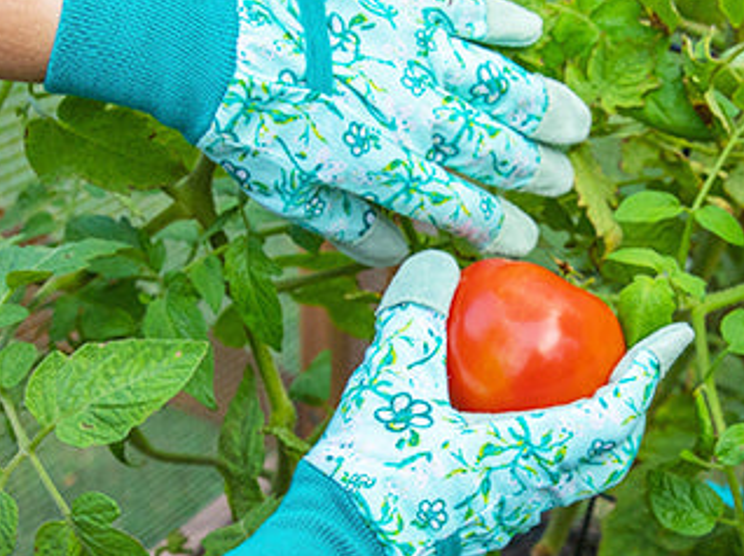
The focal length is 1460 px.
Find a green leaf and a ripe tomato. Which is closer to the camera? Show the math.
Green leaf: pixel (108, 386), depth ≈ 60.0 cm
Ripe tomato: pixel (527, 339), depth ≈ 66.9 cm
Comparison: 60.0 < 66.9
Closer: green leaf
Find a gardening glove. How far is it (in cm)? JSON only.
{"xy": [326, 94], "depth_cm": 66.6}
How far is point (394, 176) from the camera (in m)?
0.679
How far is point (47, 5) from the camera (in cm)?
62.1
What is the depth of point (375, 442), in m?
0.654
